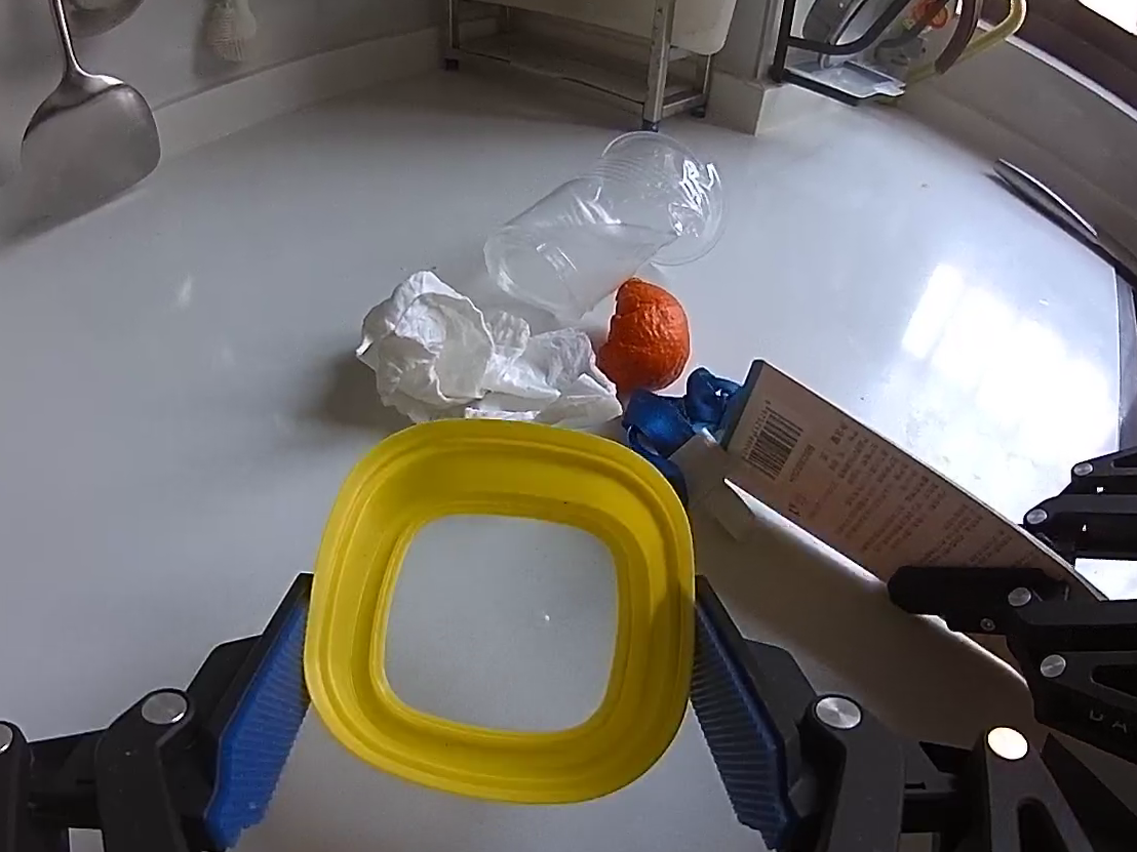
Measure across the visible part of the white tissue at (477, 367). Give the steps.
True span ~ 9.0 cm
Edge pixels: (364, 323), (609, 419)
Span in pixels = sqrt((609 - 364)**2 + (419 - 323)**2) = 263 px
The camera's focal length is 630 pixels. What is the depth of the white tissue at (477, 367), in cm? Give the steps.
Depth = focal length * true span / span in pixels = 630 * 9.0 / 263 = 21.6 cm
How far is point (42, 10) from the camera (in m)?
0.26
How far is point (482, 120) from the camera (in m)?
0.41
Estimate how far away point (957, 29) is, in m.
0.32
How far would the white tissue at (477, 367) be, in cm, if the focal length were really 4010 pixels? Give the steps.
Depth = focal length * true span / span in pixels = 4010 * 9.0 / 263 = 137.2 cm
